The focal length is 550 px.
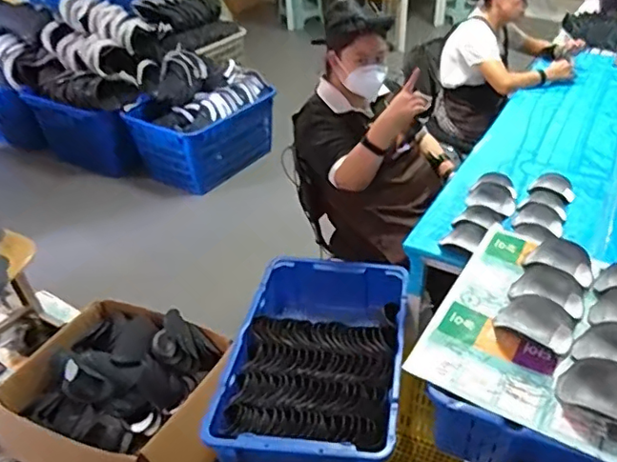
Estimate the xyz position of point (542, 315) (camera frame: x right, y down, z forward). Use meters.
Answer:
(0.436, 0.157, 0.958)

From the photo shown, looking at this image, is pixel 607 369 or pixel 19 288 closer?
pixel 607 369

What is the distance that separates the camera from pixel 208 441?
4.213 feet

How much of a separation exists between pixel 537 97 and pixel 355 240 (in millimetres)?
1047

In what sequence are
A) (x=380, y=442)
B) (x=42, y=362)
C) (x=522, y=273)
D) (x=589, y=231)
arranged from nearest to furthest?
(x=522, y=273), (x=380, y=442), (x=589, y=231), (x=42, y=362)

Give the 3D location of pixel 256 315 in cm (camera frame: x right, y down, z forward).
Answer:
(-13.4, 23.9, 157.6)

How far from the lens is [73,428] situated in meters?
1.559

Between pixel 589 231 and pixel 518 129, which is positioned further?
pixel 518 129

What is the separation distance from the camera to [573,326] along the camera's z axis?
3.104ft

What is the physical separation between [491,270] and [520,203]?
0.584 m

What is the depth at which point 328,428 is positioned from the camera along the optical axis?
49.67 inches

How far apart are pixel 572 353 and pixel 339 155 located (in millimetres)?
1028

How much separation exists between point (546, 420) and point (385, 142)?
100.2cm

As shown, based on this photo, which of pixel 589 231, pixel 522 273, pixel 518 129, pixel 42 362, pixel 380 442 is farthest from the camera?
pixel 518 129

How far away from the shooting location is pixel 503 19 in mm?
2504

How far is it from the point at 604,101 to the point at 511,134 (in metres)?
0.581

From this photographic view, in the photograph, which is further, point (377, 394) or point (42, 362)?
point (42, 362)

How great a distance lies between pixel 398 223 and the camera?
1.875 meters

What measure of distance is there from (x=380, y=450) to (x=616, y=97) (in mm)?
1918

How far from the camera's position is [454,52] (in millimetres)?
2582

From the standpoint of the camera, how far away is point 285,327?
1551 millimetres

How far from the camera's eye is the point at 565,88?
2308 millimetres

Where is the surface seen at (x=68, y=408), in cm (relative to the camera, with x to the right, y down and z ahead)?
(-62.8, 48.1, 160.0)
